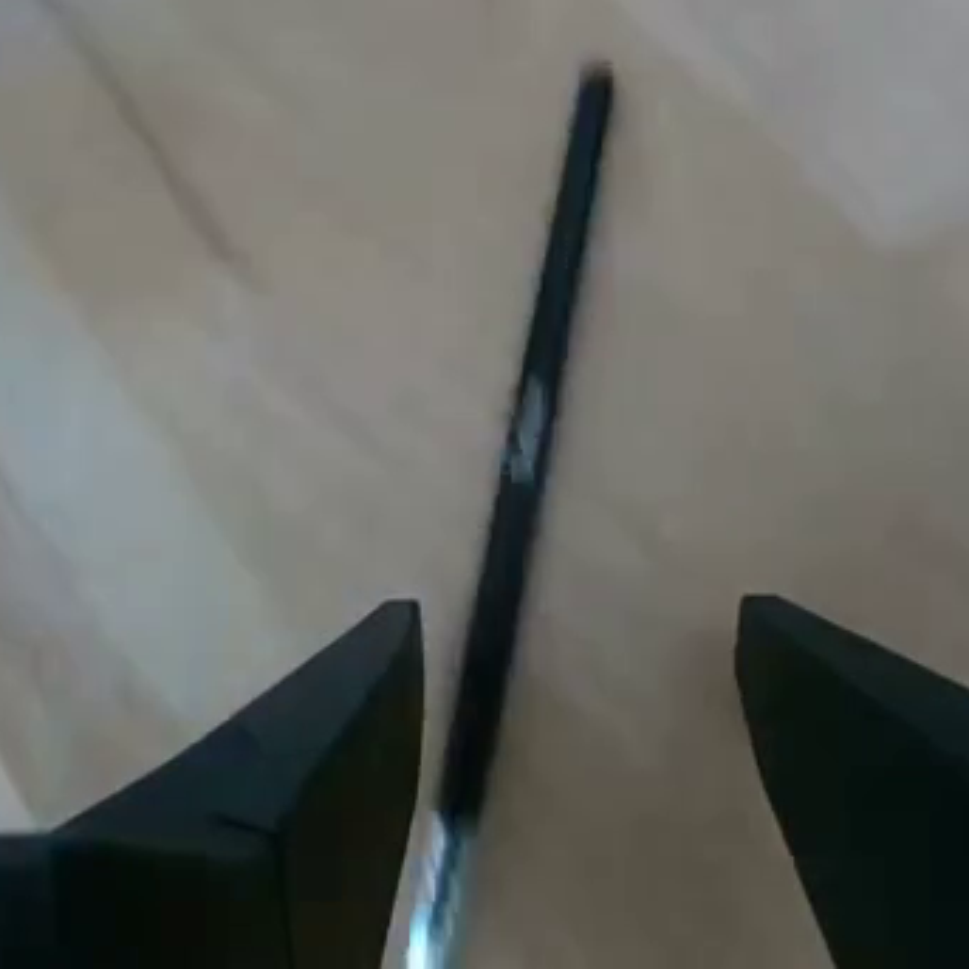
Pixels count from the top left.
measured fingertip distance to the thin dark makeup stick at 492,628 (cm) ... 1.3
